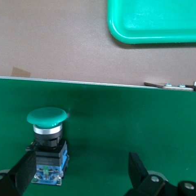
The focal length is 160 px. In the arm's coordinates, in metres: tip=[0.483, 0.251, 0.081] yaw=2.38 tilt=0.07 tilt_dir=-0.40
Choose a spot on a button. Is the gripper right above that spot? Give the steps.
Button: pixel (47, 143)
Where the gripper would land: (85, 148)
Offset right in the picture ≈ -0.035 m
Offset up in the picture ≈ 0.016 m
Picture right, in the arm's axes = (cos(yaw), sin(yaw)) = (cos(2.38), sin(2.38)) = (-0.724, 0.690)
Picture up, in the arm's axes = (-sin(yaw), cos(yaw)) = (-0.690, -0.724)
Move = offset right × picture right + offset up × picture up = -0.035 × (-0.724, 0.690) + 0.016 × (-0.690, -0.724) = (0.014, -0.036) m
Goal = tip + move = (0.483, 0.251) + (0.014, -0.036) = (0.497, 0.215) m
Length of the move = √(0.014² + (-0.036)²) = 0.039 m
Lined up (within 0.02 m)? 0.039 ≥ 0.02, so no
